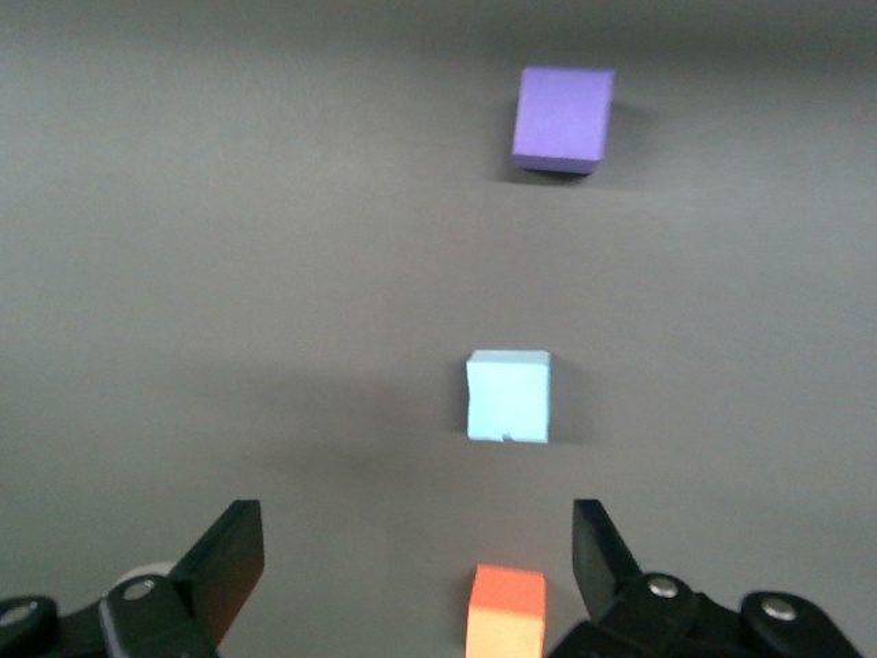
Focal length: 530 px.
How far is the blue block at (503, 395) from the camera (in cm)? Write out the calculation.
Real size ≈ 5.9 cm
Opposite edges: (469, 394), (549, 397)
Size in the image = √((549 − 469)² + (397 − 394)²) = 80 px
Depth = focal length × real size / size in the image = 530 × 5.9 / 80 = 39.1 cm
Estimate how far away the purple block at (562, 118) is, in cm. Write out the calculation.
Real size ≈ 6.5 cm
Opposite edges: (516, 114), (607, 123)
Size in the image = √((607 − 516)² + (123 − 114)²) = 91 px
Depth = focal length × real size / size in the image = 530 × 6.5 / 91 = 37.9 cm
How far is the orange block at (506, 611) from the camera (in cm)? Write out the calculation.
Real size ≈ 6.1 cm
Opposite edges: (469, 611), (544, 611)
Size in the image = 544 − 469 = 75 px
Depth = focal length × real size / size in the image = 530 × 6.1 / 75 = 43.1 cm
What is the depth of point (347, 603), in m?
0.517
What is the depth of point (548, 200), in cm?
43.9
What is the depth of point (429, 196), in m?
0.457
